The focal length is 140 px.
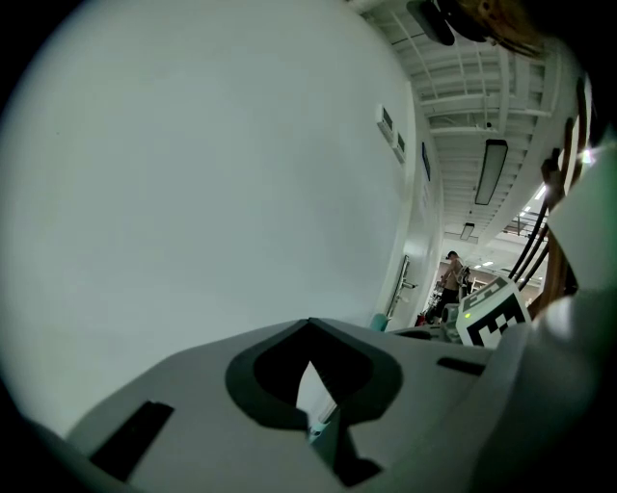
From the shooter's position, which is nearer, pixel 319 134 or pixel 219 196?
pixel 219 196

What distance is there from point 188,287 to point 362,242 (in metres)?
0.33

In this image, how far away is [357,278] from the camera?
337 mm

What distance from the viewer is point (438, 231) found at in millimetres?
1643

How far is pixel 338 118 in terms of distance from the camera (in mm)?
214

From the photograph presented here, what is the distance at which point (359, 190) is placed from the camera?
0.924 feet

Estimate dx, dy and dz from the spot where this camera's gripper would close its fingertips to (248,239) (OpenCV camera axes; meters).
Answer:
(-0.079, -0.062, 0.052)

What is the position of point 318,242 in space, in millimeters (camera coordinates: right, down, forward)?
(15, -7, 233)

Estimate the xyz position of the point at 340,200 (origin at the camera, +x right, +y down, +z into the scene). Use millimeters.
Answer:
(57, -82, 251)

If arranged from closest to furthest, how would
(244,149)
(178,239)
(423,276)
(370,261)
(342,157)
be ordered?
(178,239), (244,149), (342,157), (370,261), (423,276)

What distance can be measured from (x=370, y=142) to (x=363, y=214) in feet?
0.58

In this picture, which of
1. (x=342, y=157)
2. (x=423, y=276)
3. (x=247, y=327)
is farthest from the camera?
(x=423, y=276)

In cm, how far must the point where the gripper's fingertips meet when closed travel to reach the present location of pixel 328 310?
19.3

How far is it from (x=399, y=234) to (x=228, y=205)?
0.52 meters

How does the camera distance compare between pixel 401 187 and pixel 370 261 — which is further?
pixel 401 187

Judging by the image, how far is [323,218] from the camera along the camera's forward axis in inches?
9.09

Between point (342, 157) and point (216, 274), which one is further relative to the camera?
point (342, 157)

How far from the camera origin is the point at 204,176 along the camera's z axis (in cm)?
11.9

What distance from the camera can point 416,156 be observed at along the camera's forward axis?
1.818ft

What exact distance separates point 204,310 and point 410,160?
737mm

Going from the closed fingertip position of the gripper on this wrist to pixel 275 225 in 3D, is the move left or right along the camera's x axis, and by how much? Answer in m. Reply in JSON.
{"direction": "left", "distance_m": 0.051}

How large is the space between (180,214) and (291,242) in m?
0.14

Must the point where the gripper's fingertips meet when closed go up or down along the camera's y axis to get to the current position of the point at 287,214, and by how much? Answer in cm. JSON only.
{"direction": "up", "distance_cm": 9.6}

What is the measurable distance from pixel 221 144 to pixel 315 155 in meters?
0.13

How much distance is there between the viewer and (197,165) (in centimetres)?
11.1

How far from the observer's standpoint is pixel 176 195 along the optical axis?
0.347 feet

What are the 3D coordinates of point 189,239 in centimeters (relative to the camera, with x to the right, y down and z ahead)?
(-11.9, -0.7, 12.1)
